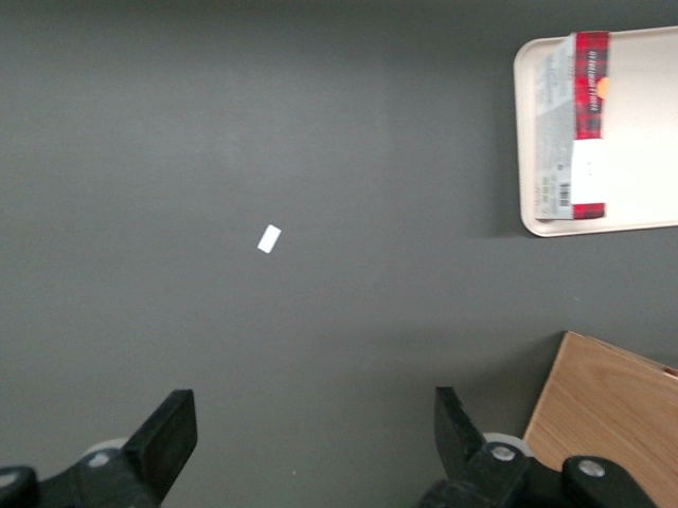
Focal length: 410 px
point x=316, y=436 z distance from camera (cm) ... 61.1
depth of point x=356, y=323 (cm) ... 59.4
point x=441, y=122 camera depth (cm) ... 56.9
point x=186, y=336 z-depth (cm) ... 59.4
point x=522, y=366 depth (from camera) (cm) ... 60.3
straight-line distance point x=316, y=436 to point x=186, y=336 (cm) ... 24.2
